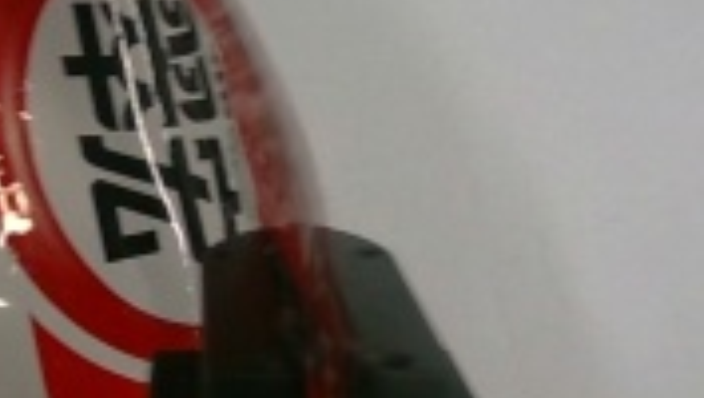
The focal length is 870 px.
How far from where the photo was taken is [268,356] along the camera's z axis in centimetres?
8.5

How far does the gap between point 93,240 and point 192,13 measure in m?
0.038

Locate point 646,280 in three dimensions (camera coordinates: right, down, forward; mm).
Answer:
(46, 13, 147)

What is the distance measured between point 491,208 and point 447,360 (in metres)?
0.063

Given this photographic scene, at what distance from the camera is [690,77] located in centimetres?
15.1

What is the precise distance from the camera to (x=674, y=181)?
0.149 metres

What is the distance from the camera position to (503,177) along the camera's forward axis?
14.4 centimetres

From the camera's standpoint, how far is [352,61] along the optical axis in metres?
0.141

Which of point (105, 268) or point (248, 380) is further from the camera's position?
point (105, 268)

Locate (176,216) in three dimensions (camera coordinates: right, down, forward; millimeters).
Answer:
(-27, 3, 129)

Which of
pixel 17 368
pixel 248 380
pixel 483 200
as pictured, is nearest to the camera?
pixel 248 380

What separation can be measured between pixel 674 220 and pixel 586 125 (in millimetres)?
21

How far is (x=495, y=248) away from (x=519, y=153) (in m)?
0.016

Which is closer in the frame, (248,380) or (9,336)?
(248,380)

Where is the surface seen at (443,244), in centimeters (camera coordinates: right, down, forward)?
(1.4, 0.8, 14.2)

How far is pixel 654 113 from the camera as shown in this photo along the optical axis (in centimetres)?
14.9

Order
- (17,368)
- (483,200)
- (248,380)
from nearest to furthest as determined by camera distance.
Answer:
1. (248,380)
2. (17,368)
3. (483,200)

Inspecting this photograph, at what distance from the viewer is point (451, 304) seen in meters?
0.141

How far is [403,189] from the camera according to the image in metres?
0.141

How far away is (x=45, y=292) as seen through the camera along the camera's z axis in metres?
0.124

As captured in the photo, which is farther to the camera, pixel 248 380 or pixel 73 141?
pixel 73 141

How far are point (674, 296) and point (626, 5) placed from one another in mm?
47

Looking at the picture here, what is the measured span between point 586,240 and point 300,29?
0.057m
